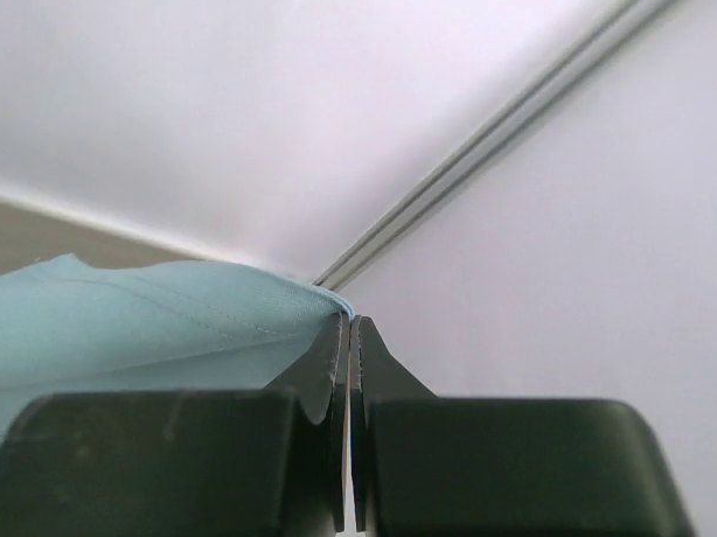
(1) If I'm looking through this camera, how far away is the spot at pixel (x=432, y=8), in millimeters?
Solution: 397 millimeters
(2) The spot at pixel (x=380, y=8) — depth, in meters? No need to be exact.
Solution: 0.40 meters
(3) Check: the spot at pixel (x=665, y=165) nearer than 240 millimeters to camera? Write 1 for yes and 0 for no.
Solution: 0
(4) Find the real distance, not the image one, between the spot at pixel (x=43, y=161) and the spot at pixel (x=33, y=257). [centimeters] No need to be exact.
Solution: 12 centimeters
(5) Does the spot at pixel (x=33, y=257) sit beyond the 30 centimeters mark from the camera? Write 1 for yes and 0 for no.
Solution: 1
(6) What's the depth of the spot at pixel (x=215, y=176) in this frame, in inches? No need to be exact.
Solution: 22 inches
